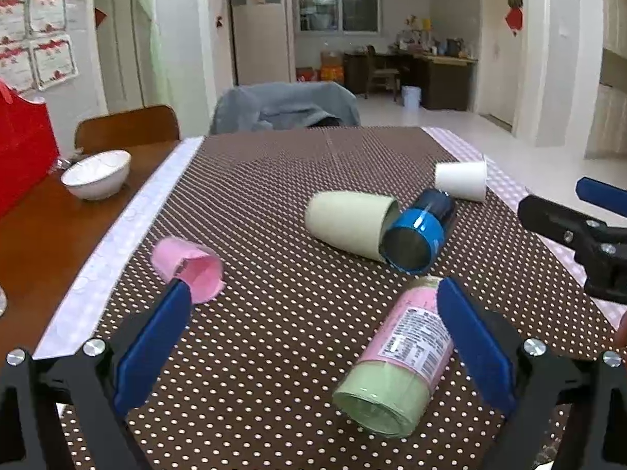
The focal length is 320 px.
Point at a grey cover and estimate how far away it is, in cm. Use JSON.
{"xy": [284, 105], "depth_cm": 107.0}
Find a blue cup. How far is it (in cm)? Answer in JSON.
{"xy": [418, 236], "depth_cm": 33.5}
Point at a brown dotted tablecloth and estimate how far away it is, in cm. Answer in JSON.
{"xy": [269, 342], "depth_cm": 28.3}
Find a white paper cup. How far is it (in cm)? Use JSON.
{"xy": [461, 179], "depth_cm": 47.7}
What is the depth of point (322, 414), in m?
0.214
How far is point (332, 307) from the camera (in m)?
0.323
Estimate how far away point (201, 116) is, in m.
2.444
